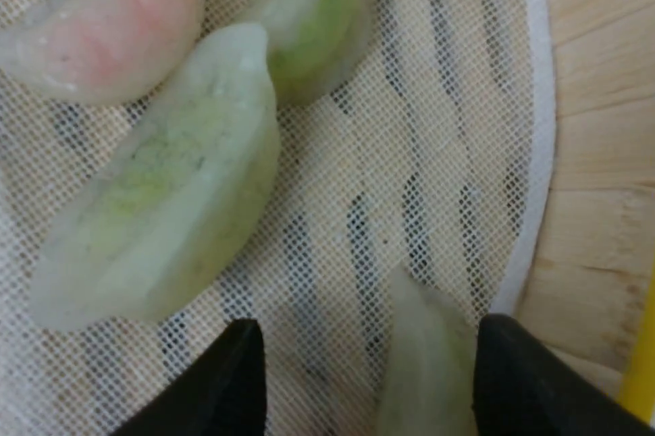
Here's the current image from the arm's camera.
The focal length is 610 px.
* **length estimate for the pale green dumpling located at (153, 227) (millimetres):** 62
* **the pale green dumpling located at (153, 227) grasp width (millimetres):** 31
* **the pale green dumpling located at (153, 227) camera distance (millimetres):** 110
